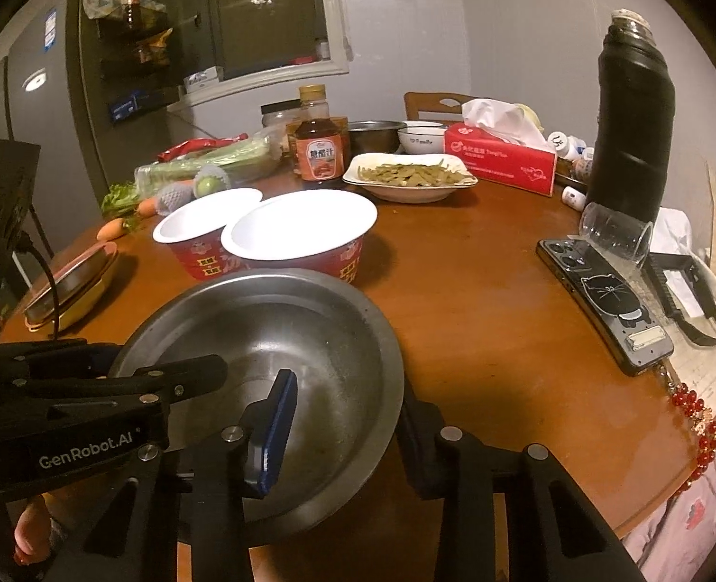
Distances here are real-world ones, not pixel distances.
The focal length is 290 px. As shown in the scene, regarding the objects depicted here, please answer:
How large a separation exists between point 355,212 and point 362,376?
12.6cm

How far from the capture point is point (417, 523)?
92 millimetres

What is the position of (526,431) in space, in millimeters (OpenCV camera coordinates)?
(87, 70, 118)

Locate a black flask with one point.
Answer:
(630, 134)

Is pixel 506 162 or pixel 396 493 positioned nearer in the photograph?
pixel 396 493

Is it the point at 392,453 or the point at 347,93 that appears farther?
the point at 347,93

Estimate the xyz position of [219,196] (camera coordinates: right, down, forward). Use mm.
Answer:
(-144, -101, 272)

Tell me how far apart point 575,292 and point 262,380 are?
0.772ft

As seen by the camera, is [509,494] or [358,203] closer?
[509,494]

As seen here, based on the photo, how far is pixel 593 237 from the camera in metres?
0.23

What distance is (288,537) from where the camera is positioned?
58mm

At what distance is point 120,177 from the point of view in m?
0.79

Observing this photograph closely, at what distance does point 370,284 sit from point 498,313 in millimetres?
96

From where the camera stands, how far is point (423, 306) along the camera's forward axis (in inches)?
7.73

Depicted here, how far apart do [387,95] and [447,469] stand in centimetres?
150.5

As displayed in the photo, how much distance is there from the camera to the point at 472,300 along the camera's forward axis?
0.648ft

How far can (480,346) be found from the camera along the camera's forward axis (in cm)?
16.5

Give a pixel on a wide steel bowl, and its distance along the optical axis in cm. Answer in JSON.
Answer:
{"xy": [302, 328], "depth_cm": 15.9}

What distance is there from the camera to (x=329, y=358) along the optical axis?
150mm
